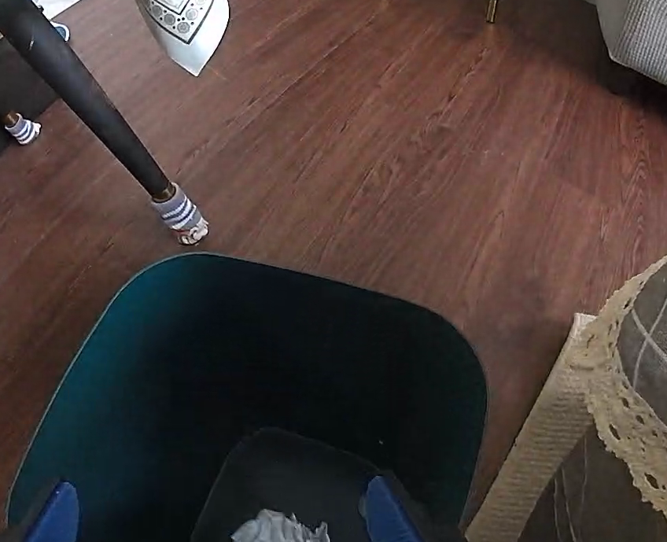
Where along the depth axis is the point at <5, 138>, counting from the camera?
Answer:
82cm
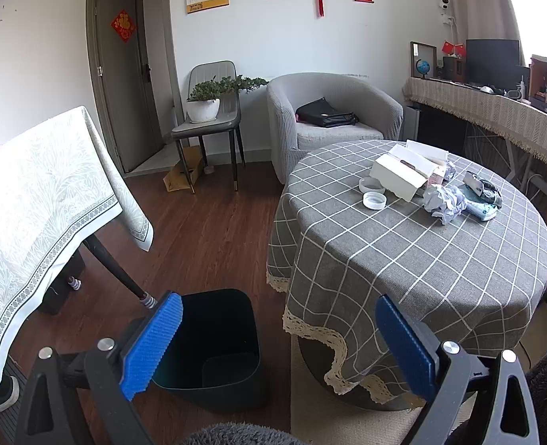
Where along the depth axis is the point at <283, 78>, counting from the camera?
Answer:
137cm
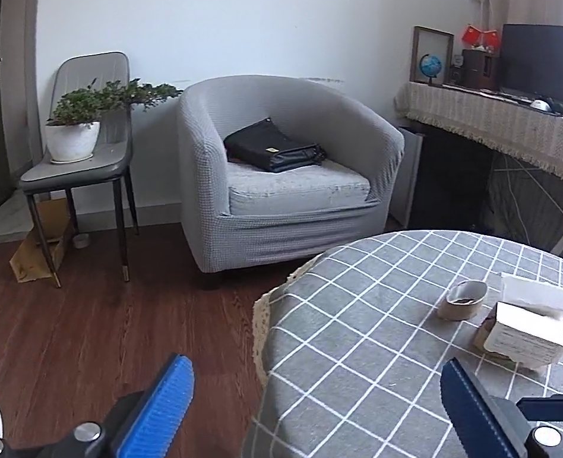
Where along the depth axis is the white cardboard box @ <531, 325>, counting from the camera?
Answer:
24cm
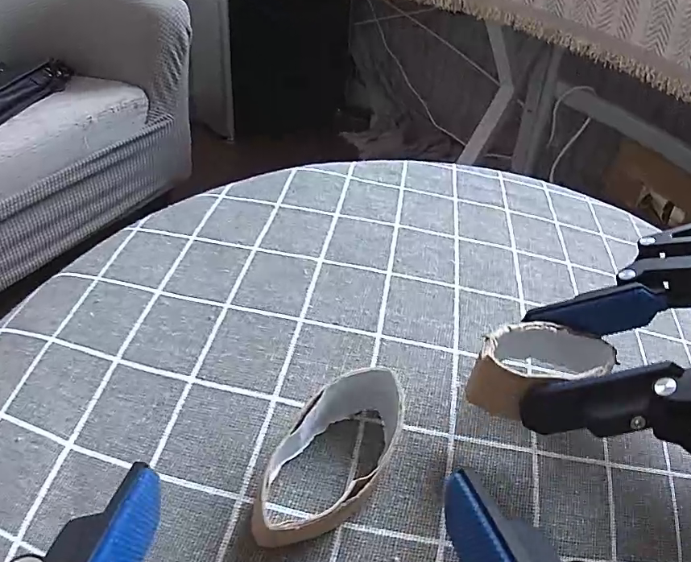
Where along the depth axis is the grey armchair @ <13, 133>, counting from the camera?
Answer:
70cm
